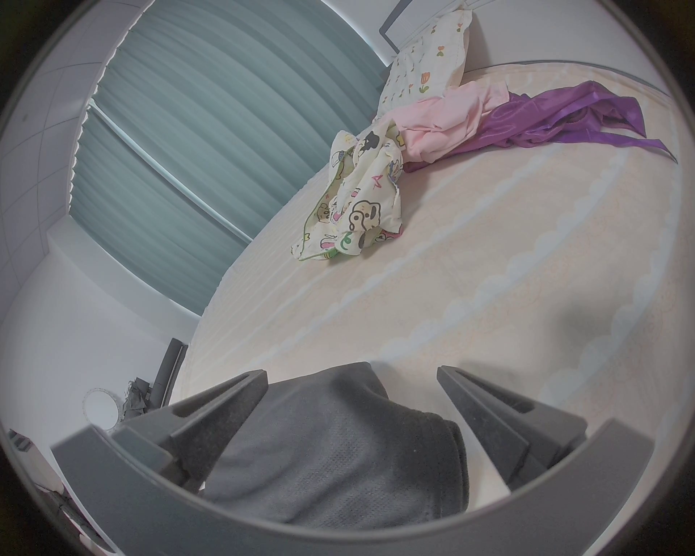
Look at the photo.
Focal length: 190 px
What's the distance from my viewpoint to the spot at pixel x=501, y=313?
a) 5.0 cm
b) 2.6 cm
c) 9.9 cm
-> c
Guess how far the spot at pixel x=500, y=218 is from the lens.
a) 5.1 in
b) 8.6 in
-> a
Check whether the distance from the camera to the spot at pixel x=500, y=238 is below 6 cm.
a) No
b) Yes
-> a
